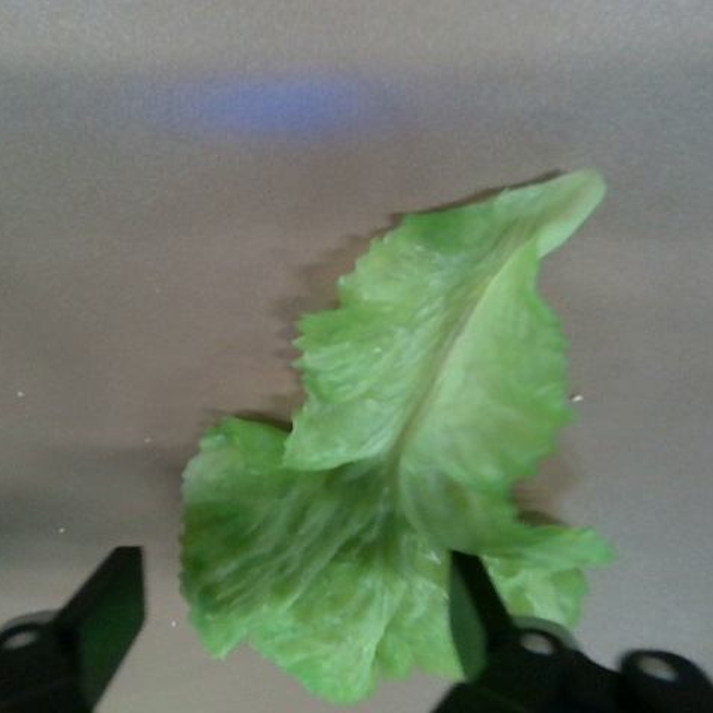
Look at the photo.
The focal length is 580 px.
(1) Is the green lettuce leaf inside 4.4 in of the manipulator's finger tips? (yes/no)
Solution: Yes
